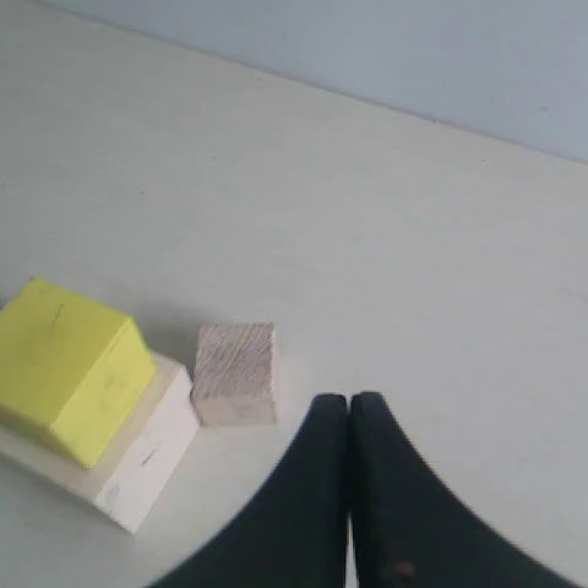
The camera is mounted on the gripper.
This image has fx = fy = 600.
Looking at the image, how far left or right of the fingertips is the yellow cube near (x=61, y=366)?
[A] 13.1 cm to the left [B] 13.1 cm to the right

A

Determine the axial distance between the fingertips and the wood cube near (x=235, y=354).
[A] 11.8 cm [B] 24.7 cm

B

The wood cube near (x=235, y=354) — left of the gripper or not?
[A] No [B] Yes

B

If the hand keeps moving straight where it points, how far until the fingertips are level with the yellow cube near (x=61, y=366)?
[A] 15.2 cm [B] 10.5 cm

A

